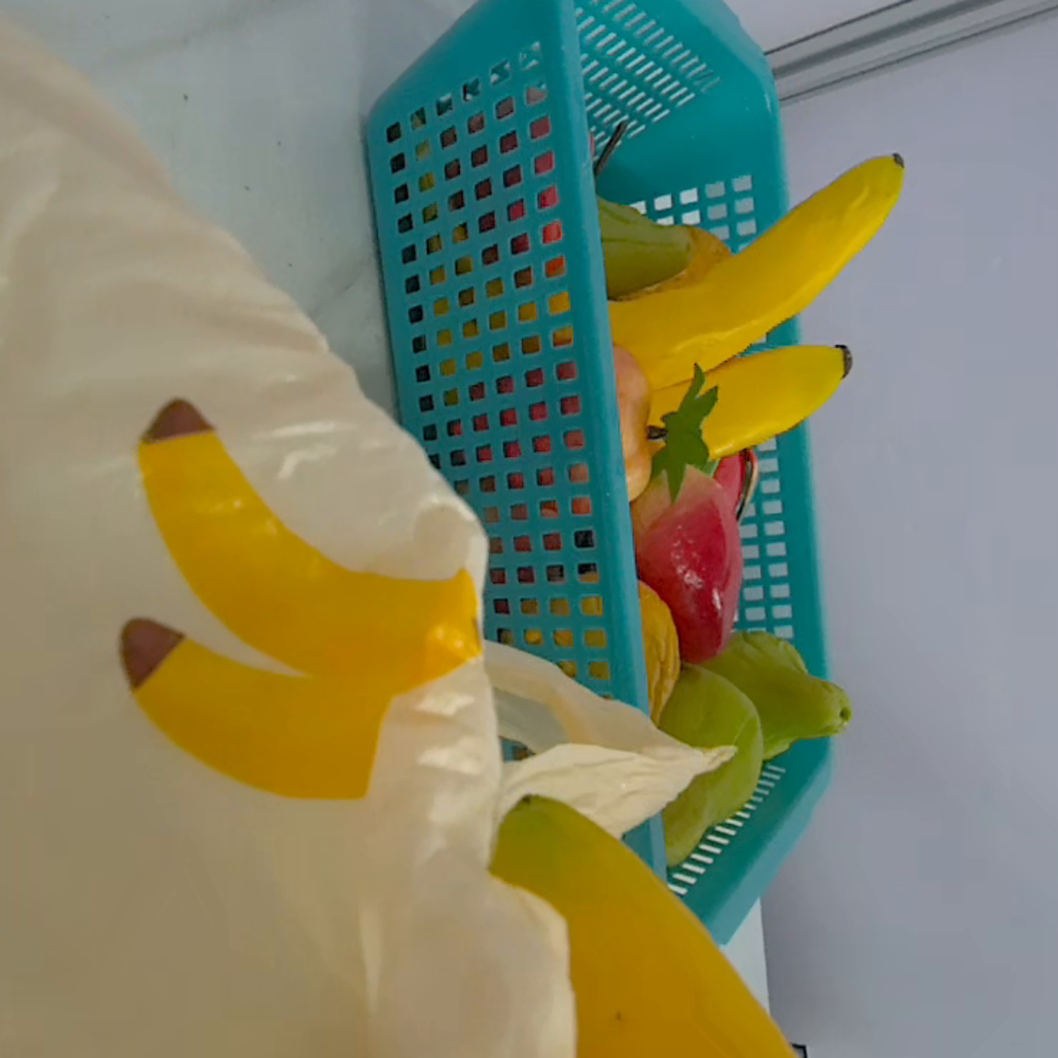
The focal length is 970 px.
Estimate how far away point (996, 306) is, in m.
0.683
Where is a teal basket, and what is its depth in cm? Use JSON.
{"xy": [511, 368], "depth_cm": 33.7}
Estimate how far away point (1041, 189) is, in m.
0.662
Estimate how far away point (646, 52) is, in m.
0.420
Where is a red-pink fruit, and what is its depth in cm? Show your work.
Position in the image: (683, 531)
Edge pixels: (677, 492), (705, 659)
Apparent size = sqrt((705 - 677)^2 + (659 - 492)^2) = 169 px
Physical size ≈ 6.5 cm
Depth = focal length * physical size / apparent size = 970 * 6.5 / 169 = 37.3 cm
